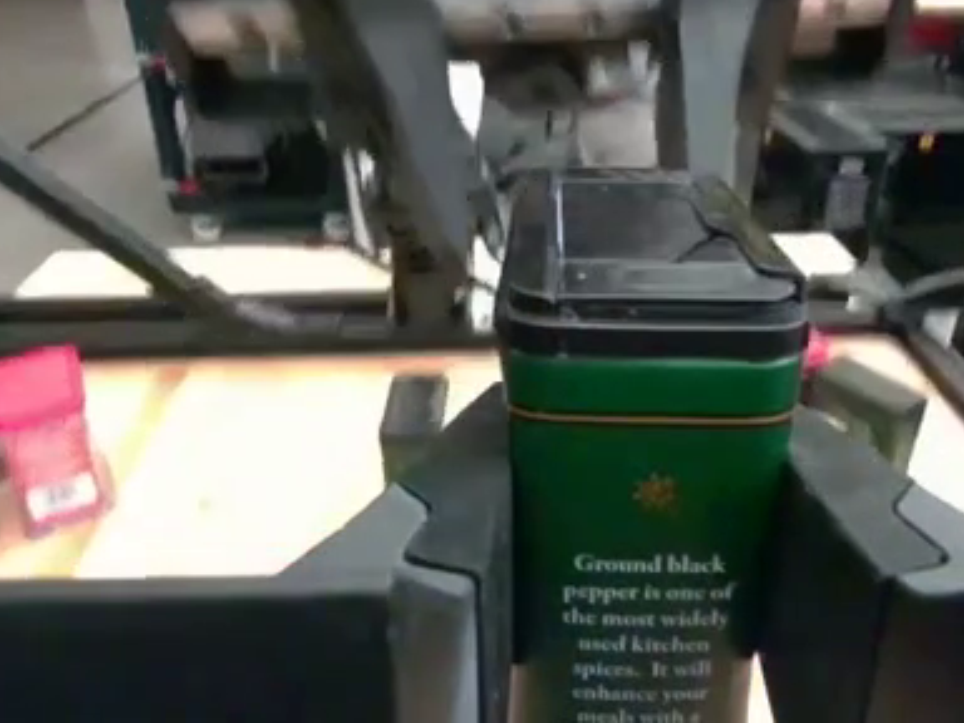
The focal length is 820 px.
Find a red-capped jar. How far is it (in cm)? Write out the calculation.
Position in the image: (31, 385)
Endpoints: (23, 355), (56, 525)
Span in pixels = √((56 - 23)² + (525 - 355)²) = 173 px
Physical span ≈ 9.5 cm
Depth = focal length · physical span / span in pixels = 820 · 9.5 / 173 = 45.0 cm
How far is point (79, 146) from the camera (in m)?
3.45
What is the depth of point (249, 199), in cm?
268.9
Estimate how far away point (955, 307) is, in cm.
64.2
